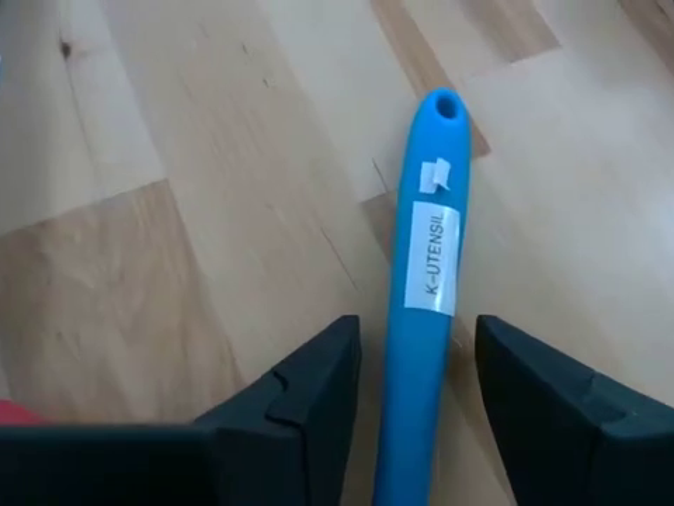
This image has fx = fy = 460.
From the camera's point of view, is the surface at (11, 277) or the surface at (482, 99) farther away?
[A] the surface at (11, 277)
[B] the surface at (482, 99)
B

How far is the surface at (302, 58) from me, looking through this camera?
[A] 0.127 meters
[B] 0.076 meters
A

What's the distance from my viewpoint to the surface at (236, 249)?
[A] 0.111 meters
[B] 0.181 meters
A

Please report the distance between the lens and the surface at (172, 180).
[A] 0.115 meters
[B] 0.076 meters
A

depth of the surface at (671, 226)
[A] 0.294 meters
[B] 0.120 meters
[C] 0.187 meters
B

Depth of the surface at (496, 315) from the viewer?
[A] 0.059 meters
[B] 0.110 meters
[C] 0.204 meters
[D] 0.381 meters
B

